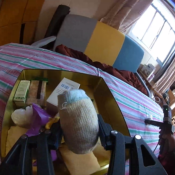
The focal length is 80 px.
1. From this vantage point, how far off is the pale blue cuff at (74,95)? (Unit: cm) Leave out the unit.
9.3
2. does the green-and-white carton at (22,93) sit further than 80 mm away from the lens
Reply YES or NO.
YES
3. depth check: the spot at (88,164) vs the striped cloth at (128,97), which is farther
striped cloth at (128,97)
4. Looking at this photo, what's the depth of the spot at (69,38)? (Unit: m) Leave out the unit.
0.815
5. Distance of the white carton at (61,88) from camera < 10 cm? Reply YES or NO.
NO
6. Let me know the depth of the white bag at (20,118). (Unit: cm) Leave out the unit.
11.4
